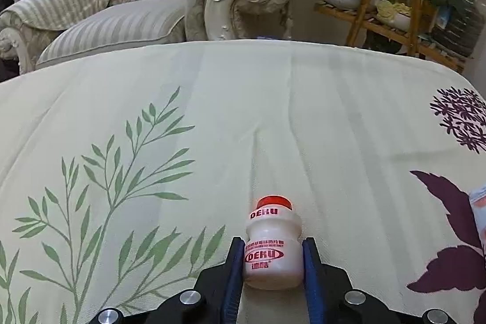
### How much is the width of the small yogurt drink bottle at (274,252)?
Roughly 2.2 cm

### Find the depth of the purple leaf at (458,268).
Roughly 12.1 cm

